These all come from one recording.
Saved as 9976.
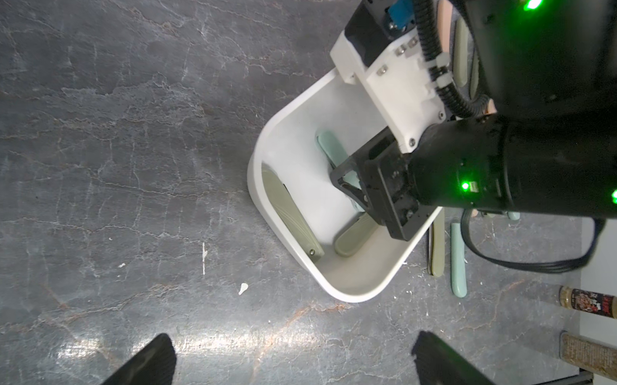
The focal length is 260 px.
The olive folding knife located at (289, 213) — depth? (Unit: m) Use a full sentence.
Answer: From where the picture was taken, the olive folding knife located at (289, 213) is about 0.230 m away.
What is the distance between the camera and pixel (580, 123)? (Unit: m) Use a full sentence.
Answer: The range from the camera to pixel (580, 123) is 0.120 m.
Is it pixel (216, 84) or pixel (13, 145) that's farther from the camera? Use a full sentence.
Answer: In this photo, of pixel (216, 84) and pixel (13, 145), the more distant one is pixel (216, 84).
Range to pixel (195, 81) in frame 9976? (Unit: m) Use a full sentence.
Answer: The camera's distance to pixel (195, 81) in frame 9976 comes out to 0.218 m.
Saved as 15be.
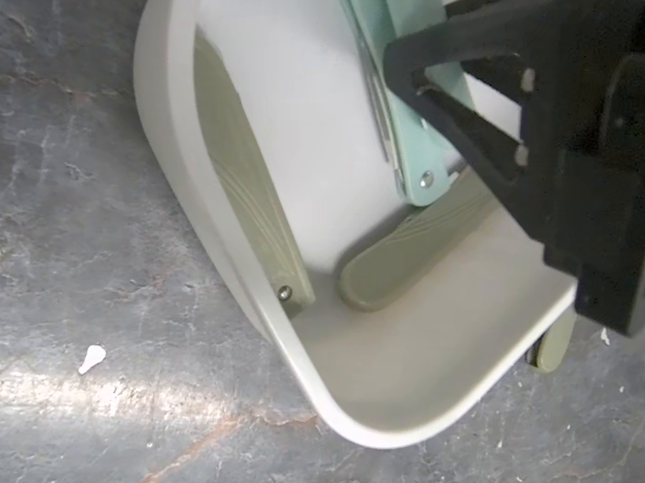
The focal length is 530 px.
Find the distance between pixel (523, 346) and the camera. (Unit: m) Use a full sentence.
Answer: The camera sees pixel (523, 346) at a depth of 0.199 m.
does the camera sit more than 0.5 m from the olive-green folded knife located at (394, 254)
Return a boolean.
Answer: false
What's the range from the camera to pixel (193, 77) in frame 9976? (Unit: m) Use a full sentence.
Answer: The camera's distance to pixel (193, 77) in frame 9976 comes out to 0.218 m.
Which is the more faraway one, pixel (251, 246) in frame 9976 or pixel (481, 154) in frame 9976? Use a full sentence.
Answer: Between pixel (251, 246) in frame 9976 and pixel (481, 154) in frame 9976, the more distant from the lens is pixel (251, 246) in frame 9976.
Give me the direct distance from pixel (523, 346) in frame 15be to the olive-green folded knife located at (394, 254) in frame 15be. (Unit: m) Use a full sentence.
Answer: distance from pixel (523, 346) in frame 15be to the olive-green folded knife located at (394, 254) in frame 15be is roughly 0.059 m
